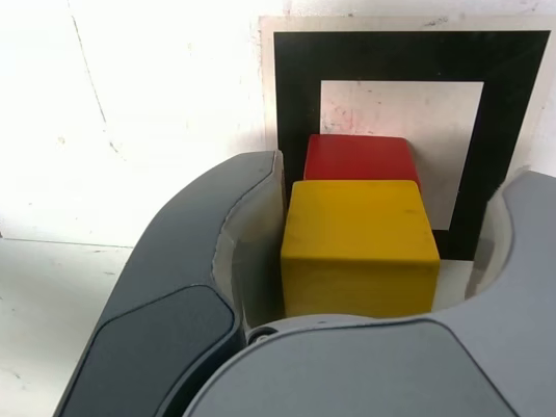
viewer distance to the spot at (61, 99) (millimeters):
176
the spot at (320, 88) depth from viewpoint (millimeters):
160
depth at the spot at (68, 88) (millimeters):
173
